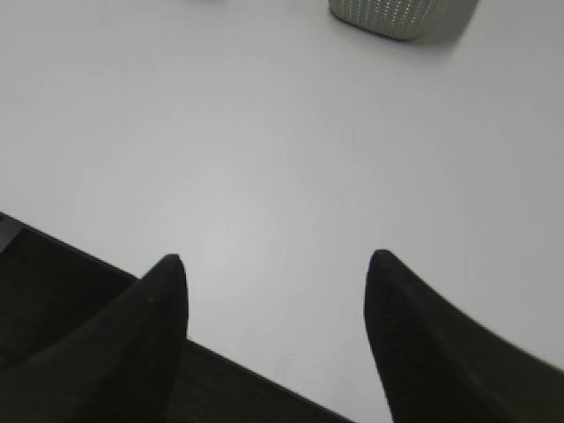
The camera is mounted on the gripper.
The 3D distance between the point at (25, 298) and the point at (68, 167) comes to 84.0 cm.
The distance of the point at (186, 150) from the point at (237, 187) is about 6.4 cm.
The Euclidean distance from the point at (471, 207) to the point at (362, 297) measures 13.5 cm.
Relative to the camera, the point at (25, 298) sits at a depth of 106.1 cm.
